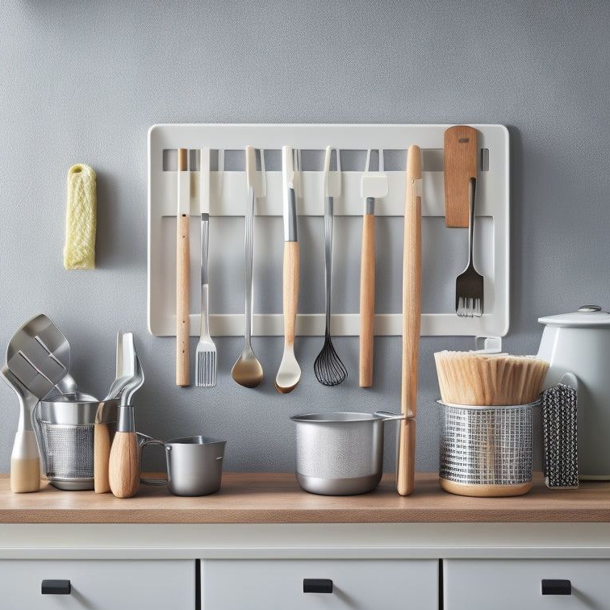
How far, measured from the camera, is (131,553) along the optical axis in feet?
3.88

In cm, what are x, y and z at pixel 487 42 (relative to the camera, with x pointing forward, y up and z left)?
(158, 61, -42)

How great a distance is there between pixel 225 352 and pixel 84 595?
579mm

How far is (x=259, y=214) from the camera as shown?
156cm

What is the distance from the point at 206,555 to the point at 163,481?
0.68ft

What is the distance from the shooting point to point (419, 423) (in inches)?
61.4

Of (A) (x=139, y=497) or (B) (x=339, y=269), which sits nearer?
(A) (x=139, y=497)

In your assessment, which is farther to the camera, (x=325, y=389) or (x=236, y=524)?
(x=325, y=389)

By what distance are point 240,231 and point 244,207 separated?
56mm

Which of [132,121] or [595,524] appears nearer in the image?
[595,524]

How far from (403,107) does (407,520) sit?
92cm

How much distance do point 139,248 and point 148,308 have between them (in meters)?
0.14

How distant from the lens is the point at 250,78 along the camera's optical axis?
1573 millimetres

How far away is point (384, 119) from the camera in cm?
157

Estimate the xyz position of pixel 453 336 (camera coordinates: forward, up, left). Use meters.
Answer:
(1.56, -0.07, -0.34)

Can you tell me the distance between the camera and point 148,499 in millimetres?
1260

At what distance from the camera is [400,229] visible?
1565 mm

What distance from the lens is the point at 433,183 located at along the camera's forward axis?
156 cm

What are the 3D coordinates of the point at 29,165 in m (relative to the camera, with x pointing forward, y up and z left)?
(1.57, 0.32, 0.63)

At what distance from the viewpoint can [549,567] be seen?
1.19m

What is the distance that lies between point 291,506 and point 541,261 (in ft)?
2.68
